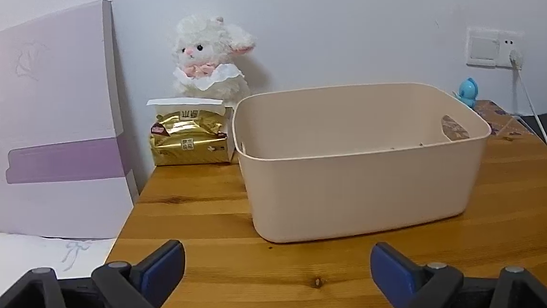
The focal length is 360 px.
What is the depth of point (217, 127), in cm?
56.8
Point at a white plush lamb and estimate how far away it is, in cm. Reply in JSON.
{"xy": [208, 44], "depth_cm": 61.2}
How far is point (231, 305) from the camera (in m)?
0.33
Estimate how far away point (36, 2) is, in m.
0.63
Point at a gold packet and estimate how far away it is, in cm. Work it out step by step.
Location: (187, 135)
Opposite edges: (189, 108), (191, 163)
Size in pixels = sqrt((191 - 189)**2 + (163 - 108)**2) = 55 px
Physical size ~ 9.4 cm
Distance = focal length * physical size / size in pixels = 360 * 9.4 / 55 = 61.5 cm
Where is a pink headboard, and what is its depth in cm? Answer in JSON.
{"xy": [12, 141], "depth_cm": 70.2}
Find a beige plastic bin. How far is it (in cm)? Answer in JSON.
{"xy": [353, 158], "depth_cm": 32.9}
